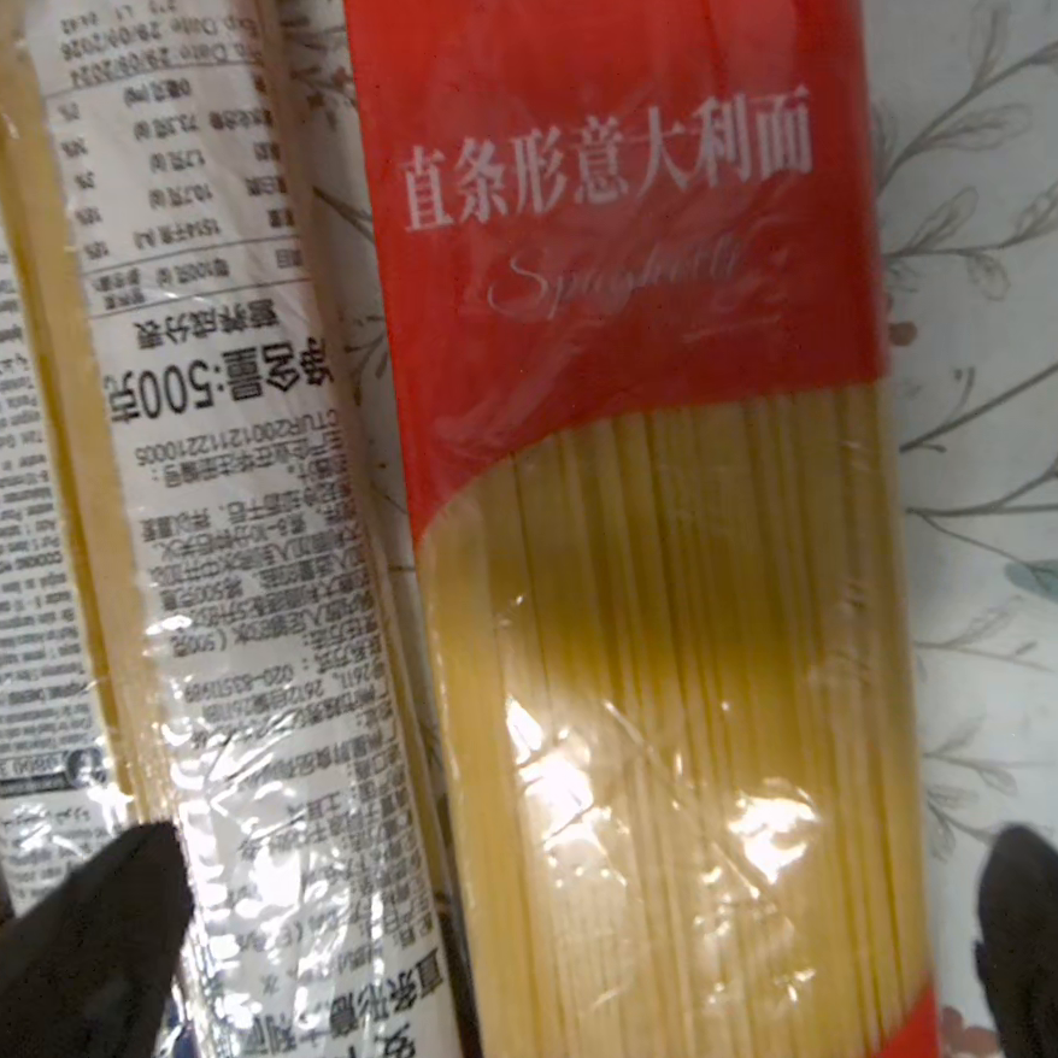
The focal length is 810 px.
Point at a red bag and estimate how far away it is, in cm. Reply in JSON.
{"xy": [646, 268], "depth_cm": 12.8}
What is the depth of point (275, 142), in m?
0.140
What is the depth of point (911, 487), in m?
0.150
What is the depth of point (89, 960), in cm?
7.4
